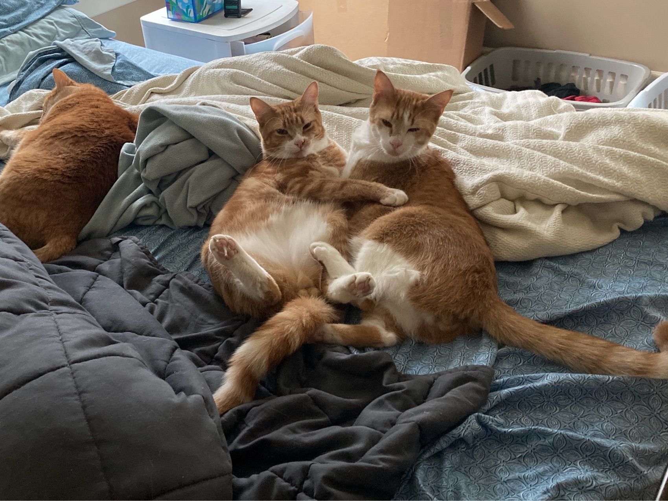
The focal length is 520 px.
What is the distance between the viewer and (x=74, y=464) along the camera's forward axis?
74 centimetres

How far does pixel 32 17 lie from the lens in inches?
101

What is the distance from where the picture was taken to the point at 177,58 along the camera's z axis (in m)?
2.53

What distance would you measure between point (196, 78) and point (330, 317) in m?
1.34

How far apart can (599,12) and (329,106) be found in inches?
67.8

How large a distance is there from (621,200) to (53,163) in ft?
5.30

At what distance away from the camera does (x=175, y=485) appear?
30.5 inches

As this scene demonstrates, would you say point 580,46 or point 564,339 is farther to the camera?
point 580,46

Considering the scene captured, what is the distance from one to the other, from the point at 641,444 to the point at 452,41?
7.98ft

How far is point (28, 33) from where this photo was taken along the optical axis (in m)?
2.52

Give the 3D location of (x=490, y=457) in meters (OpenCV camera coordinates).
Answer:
(0.29, 0.38, 0.96)

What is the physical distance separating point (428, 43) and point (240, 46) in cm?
105

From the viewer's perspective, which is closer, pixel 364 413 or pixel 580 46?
pixel 364 413

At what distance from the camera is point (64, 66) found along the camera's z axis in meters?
2.29

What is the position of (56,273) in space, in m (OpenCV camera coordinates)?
(-0.76, 0.06, 1.40)

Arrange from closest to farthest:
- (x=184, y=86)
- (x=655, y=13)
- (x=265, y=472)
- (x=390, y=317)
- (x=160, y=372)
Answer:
(x=265, y=472) < (x=160, y=372) < (x=390, y=317) < (x=184, y=86) < (x=655, y=13)

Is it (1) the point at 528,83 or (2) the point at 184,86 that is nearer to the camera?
(2) the point at 184,86

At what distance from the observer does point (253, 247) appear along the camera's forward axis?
1.37 meters

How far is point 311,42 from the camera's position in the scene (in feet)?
10.7

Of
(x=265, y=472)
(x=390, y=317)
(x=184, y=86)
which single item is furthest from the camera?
(x=184, y=86)

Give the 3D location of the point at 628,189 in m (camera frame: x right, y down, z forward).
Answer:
(0.77, -0.16, 1.39)

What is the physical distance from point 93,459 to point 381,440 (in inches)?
18.6

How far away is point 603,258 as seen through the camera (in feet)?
4.50
